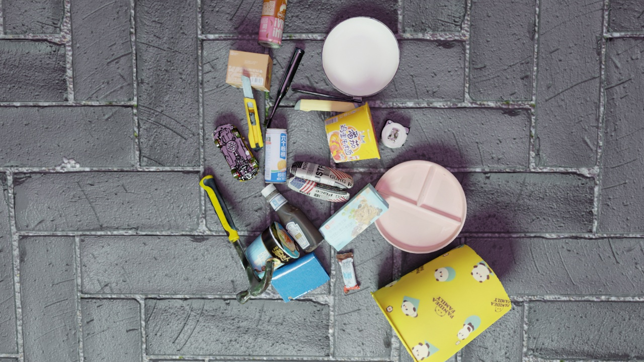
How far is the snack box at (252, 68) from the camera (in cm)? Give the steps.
Edges: (227, 67), (271, 73)
Physical span across the line of sight ~ 10.8 cm
Span in pixels = sqrt((271 - 227)**2 + (73 - 67)**2) = 44 px
Focal length ~ 460 px
Distance from the camera = focal length * physical span / span in pixels = 460 * 10.8 / 44 = 112.9 cm
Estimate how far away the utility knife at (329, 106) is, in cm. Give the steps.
Edges: (294, 105), (357, 106)
Physical span across the line of sight ~ 15.7 cm
Span in pixels = sqrt((357 - 294)**2 + (106 - 105)**2) = 63 px
Distance from the camera = focal length * physical span / span in pixels = 460 * 15.7 / 63 = 114.6 cm
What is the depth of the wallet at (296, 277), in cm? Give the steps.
Edges: (274, 288), (322, 265)
Physical span across the line of sight ~ 13.4 cm
Span in pixels = sqrt((322 - 274)**2 + (288 - 265)**2) = 53 px
Distance from the camera = focal length * physical span / span in pixels = 460 * 13.4 / 53 = 116.3 cm
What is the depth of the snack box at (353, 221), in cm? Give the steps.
Edges: (326, 241), (379, 194)
Physical span across the line of sight ~ 17.6 cm
Span in pixels = sqrt((379 - 326)**2 + (241 - 194)**2) = 71 px
Distance from the camera = focal length * physical span / span in pixels = 460 * 17.6 / 71 = 114.0 cm
